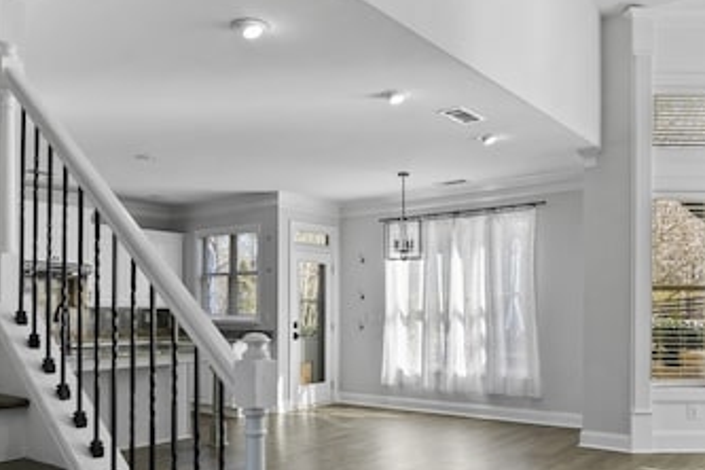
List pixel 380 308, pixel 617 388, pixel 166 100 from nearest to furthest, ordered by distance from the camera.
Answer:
pixel 166 100 → pixel 617 388 → pixel 380 308

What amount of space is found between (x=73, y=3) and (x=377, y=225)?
576 cm

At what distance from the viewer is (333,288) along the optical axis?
8710mm

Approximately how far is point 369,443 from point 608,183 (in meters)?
3.10

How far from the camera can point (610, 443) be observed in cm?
559

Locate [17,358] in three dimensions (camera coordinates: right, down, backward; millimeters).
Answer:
(-1098, 409, -2096)

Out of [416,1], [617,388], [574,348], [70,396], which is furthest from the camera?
[574,348]

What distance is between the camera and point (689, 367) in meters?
5.71

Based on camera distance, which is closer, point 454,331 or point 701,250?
point 701,250

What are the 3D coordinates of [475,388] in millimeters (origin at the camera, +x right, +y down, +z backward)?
(1383, 1748, -7353)

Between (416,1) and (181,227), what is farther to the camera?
(181,227)

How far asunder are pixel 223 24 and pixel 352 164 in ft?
10.7

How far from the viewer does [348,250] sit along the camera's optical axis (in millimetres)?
8770

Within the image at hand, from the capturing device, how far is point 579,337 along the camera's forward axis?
22.5ft

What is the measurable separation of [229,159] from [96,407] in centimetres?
466

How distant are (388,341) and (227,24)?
17.7ft

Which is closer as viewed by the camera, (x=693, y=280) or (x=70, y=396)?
(x=70, y=396)

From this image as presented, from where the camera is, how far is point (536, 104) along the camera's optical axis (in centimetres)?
468

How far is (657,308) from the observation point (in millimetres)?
5756

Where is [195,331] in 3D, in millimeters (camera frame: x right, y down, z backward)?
(-390, 242, -1611)

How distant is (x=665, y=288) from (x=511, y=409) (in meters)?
2.21

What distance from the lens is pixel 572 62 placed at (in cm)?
535

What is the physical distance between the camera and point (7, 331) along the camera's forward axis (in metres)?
2.20
